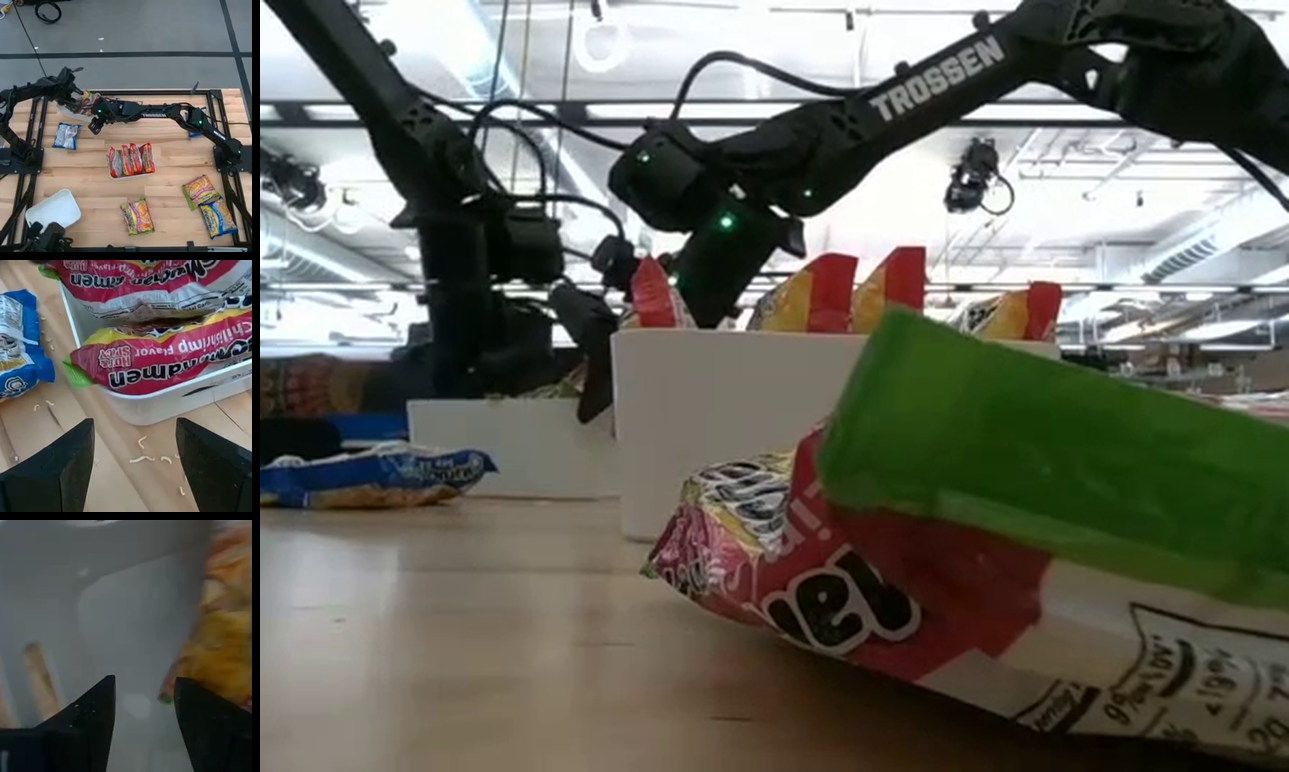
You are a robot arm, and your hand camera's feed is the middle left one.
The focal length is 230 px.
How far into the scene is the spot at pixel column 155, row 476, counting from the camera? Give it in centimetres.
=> 16.0
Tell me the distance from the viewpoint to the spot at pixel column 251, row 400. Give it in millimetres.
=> 179
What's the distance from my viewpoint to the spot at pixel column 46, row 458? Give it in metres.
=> 0.064
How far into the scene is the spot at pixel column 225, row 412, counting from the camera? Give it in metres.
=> 0.176
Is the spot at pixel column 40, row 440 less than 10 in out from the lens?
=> yes
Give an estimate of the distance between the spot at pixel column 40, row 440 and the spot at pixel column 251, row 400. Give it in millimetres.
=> 167
